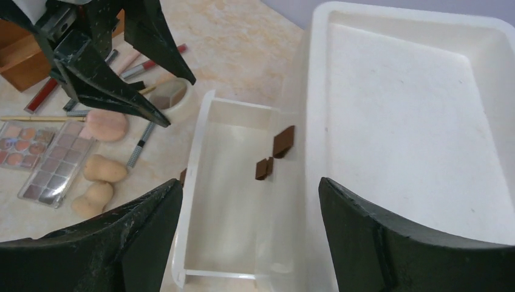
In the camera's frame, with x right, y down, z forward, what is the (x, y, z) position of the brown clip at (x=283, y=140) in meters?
(0.023, -0.007, 0.242)
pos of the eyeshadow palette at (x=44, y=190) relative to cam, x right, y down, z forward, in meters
(-0.303, 0.060, 0.368)
